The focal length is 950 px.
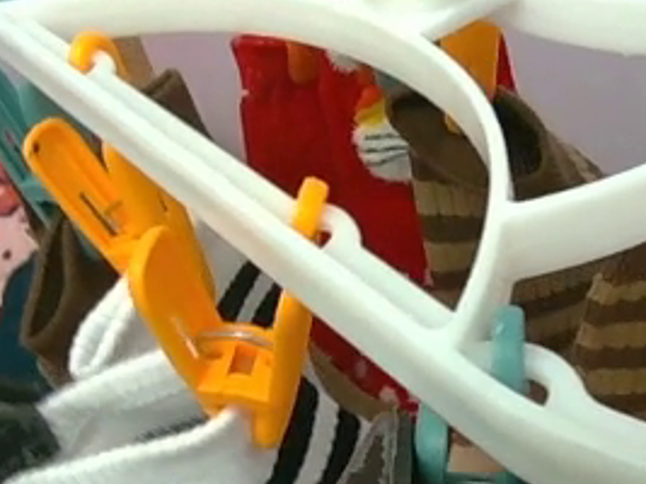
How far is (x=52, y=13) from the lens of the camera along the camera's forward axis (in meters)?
0.214

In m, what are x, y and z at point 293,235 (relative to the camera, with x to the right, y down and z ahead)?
(-0.004, -0.001, 0.136)

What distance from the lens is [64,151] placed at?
19.4 centimetres

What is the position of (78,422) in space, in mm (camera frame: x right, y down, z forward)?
(-51, 39, 211)

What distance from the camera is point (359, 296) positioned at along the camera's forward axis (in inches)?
4.86

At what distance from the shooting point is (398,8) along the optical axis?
179 mm

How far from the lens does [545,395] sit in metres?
0.107

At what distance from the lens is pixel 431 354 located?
0.366 ft

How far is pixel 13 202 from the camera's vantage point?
0.670 metres

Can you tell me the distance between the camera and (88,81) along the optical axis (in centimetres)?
18.9

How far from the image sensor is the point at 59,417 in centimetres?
21.2
